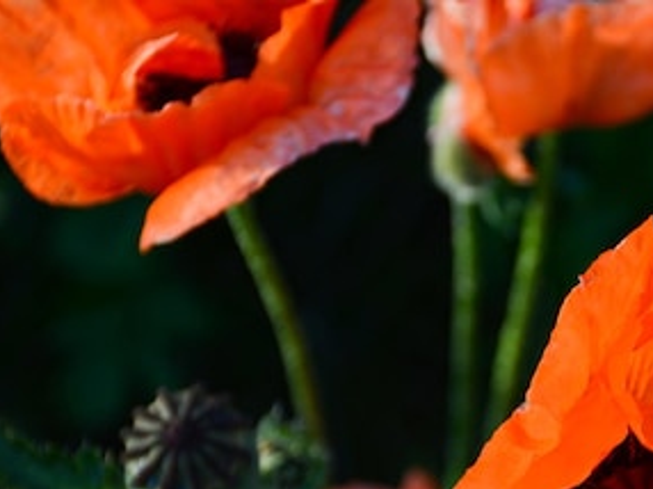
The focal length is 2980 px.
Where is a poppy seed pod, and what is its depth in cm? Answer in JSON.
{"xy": [190, 465], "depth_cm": 52.0}
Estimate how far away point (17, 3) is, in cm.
53.0
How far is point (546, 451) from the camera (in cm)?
47.6
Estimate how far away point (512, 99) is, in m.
0.562
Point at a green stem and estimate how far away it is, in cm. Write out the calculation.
Location: (523, 289)
Edge pixels: (492, 430), (553, 133)
Span in pixels = √((553 - 492)² + (430 - 133)²) = 303 px
Physical span ≈ 6.3 cm
Depth = focal length × physical span / span in pixels = 2980 × 6.3 / 303 = 62.0 cm
